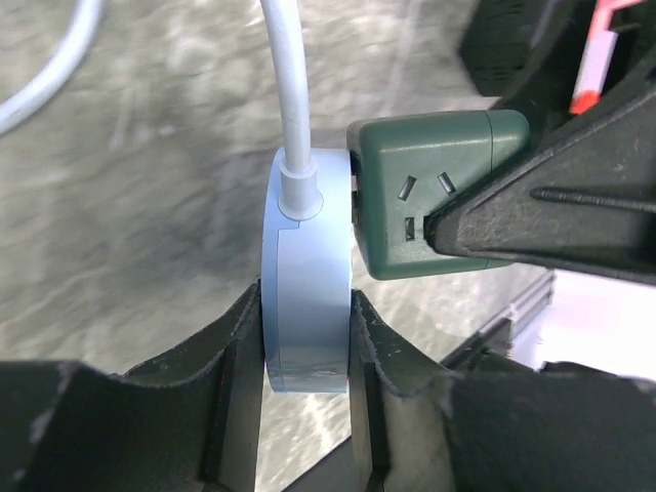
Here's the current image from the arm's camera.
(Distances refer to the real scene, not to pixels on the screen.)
distance from the spot at pixel <201, 43> to the spot at pixel <341, 280>? A rough figure will do.
13 cm

Estimate the camera's range to the spot at pixel <341, 280>. A rough figure will do.
12 cm

Q: distance between the spot at pixel <640, 219> and the spot at pixel <298, 321>? A rough figure will do.
11 cm

